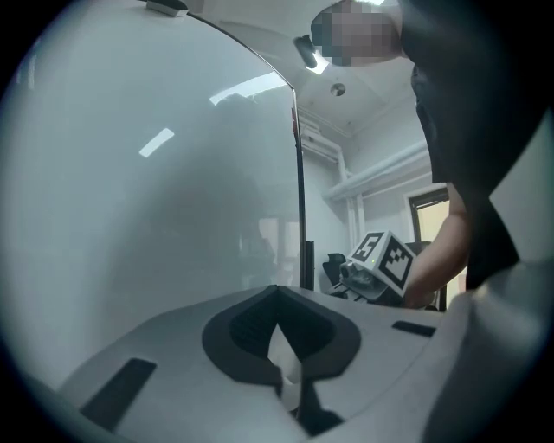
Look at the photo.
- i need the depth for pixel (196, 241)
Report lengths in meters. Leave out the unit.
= 0.131
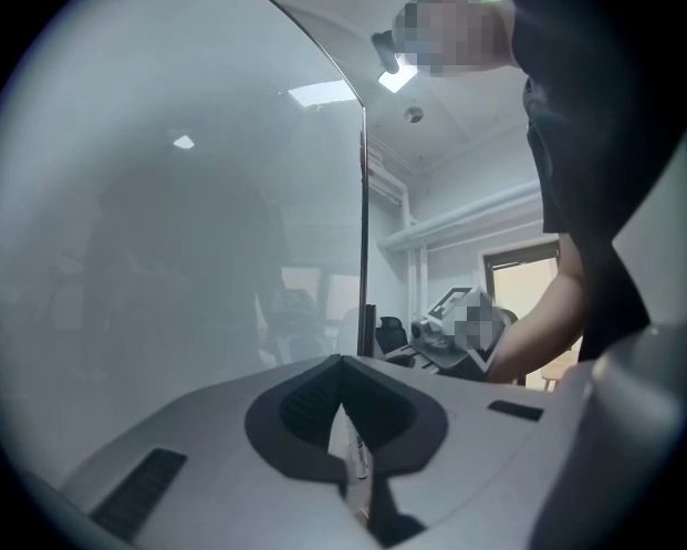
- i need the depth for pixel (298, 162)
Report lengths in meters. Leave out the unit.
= 0.169
